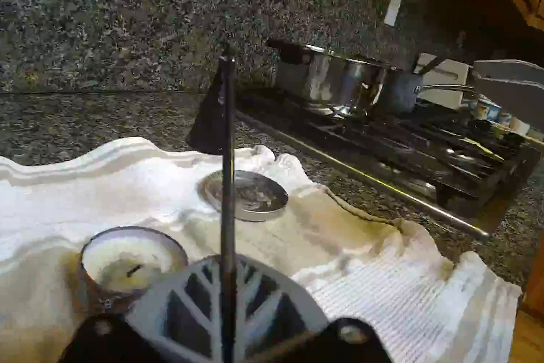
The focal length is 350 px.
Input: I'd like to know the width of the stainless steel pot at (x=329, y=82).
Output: 99 millimeters
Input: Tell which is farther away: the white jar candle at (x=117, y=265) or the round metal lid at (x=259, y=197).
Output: the round metal lid
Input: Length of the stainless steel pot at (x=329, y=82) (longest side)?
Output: 184 millimeters
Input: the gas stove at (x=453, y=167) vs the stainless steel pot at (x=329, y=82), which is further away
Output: the stainless steel pot
